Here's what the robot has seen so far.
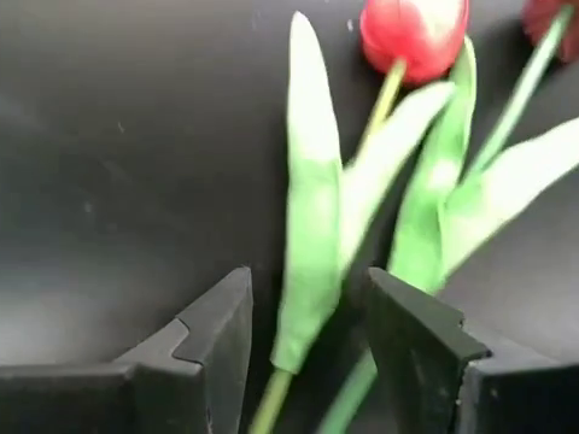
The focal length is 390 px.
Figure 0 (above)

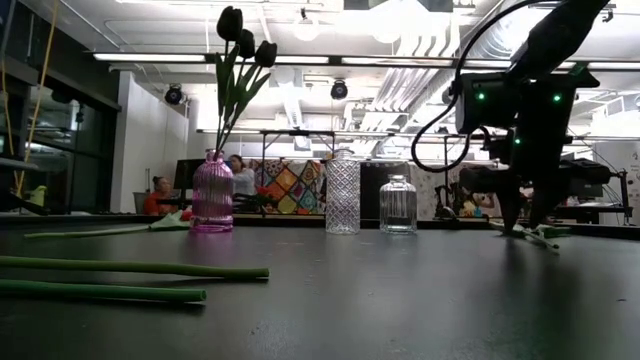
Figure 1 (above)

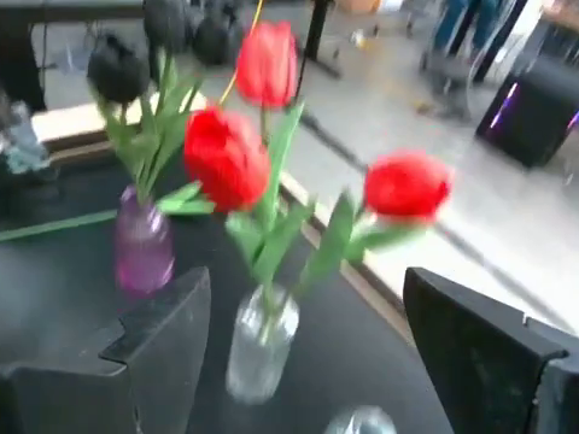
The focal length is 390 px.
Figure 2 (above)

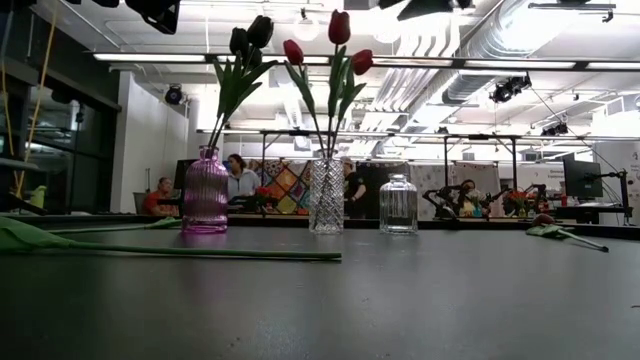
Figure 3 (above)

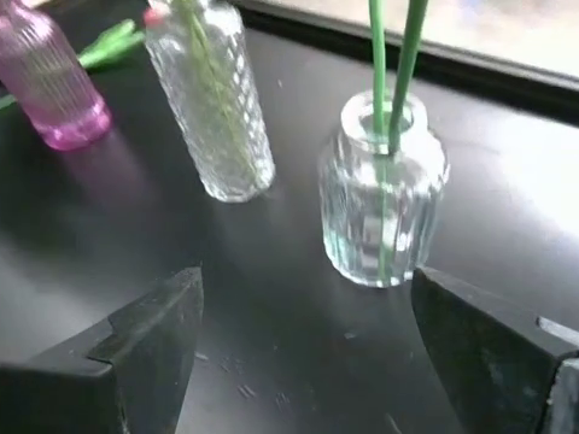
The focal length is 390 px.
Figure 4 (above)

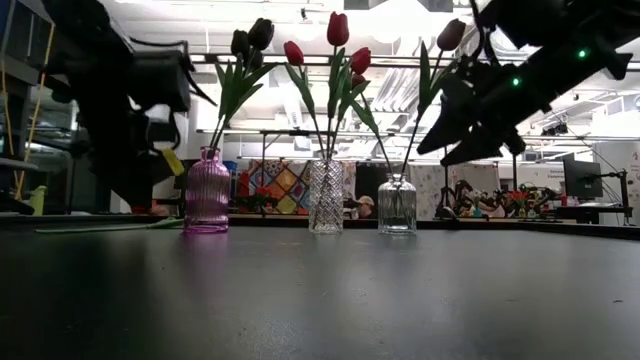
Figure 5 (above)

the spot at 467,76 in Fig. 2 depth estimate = 130.6in.
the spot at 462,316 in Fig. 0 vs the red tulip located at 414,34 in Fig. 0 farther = The red tulip located at 414,34 in Fig. 0.
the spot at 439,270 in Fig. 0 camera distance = 4.2in.
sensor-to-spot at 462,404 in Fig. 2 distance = 3.1in.
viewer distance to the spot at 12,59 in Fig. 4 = 11.1in.
